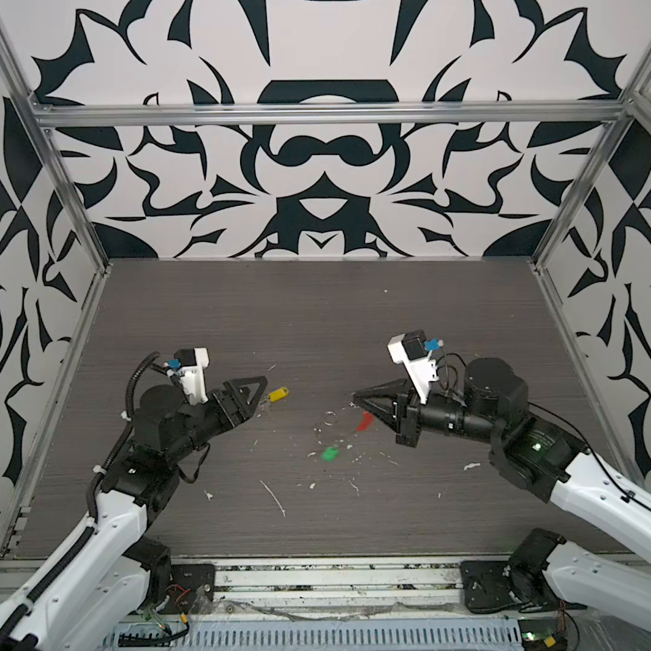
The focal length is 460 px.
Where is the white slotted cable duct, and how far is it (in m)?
(419, 635), 0.714 m
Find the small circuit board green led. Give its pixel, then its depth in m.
(545, 642), 0.711 m
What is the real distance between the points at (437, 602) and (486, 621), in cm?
7.6
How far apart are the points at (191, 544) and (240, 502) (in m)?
0.106
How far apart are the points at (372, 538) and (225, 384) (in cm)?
38.1
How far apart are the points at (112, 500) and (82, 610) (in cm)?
12.2
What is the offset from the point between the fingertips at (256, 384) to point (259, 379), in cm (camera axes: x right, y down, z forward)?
1.0, -1.5, -3.6
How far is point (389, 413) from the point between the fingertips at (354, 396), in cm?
5.5
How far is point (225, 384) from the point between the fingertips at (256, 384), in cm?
8.9
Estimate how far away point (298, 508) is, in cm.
84.1
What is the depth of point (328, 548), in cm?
79.9
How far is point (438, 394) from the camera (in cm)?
63.1
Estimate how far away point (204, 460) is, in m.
0.714
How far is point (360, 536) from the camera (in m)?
0.805
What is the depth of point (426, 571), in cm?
77.7
